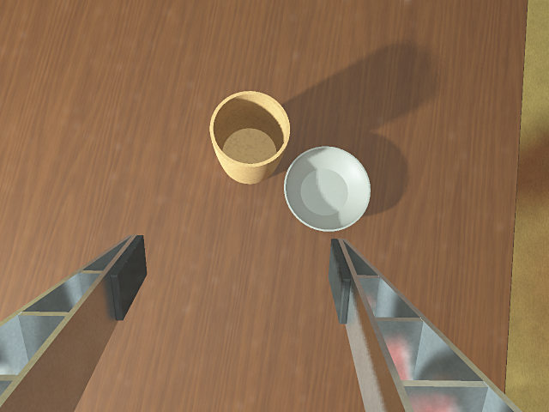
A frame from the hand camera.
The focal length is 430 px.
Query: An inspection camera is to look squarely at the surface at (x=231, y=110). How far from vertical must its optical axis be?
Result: 88°
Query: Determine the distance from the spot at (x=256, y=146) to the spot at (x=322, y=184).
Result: 8 cm
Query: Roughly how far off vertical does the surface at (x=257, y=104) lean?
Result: 1°
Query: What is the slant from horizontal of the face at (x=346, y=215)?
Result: 39°
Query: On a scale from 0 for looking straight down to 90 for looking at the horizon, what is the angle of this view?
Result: 12°
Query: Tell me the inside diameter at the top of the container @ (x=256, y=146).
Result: 6 cm
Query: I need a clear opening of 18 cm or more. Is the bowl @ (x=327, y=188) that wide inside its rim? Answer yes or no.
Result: no
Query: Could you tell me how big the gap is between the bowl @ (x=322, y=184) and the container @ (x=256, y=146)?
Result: 1 cm
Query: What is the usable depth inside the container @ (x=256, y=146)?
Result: 7 cm
